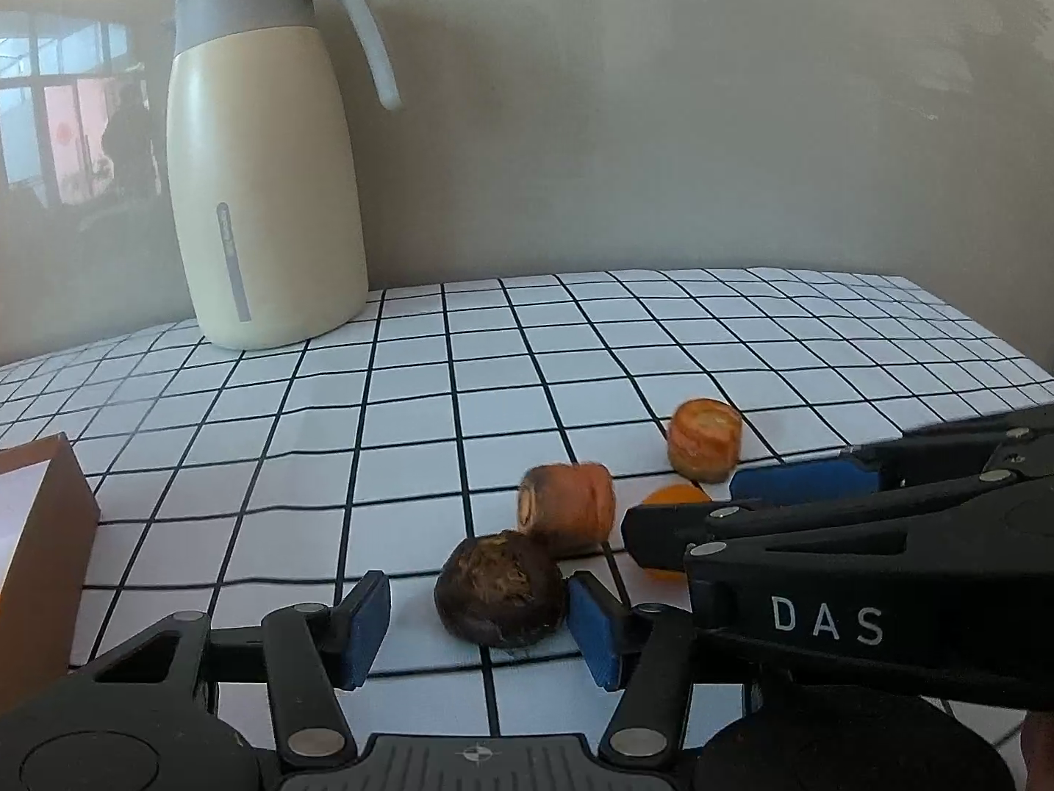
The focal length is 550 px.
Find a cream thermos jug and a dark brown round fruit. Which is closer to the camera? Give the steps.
Cream thermos jug: at (259, 151), depth ≈ 27.8 cm
Dark brown round fruit: at (500, 592), depth ≈ 14.4 cm
Depths: 14.4 < 27.8
Closer: dark brown round fruit
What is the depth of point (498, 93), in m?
0.36
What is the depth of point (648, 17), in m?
0.33
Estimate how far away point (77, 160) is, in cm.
33.9
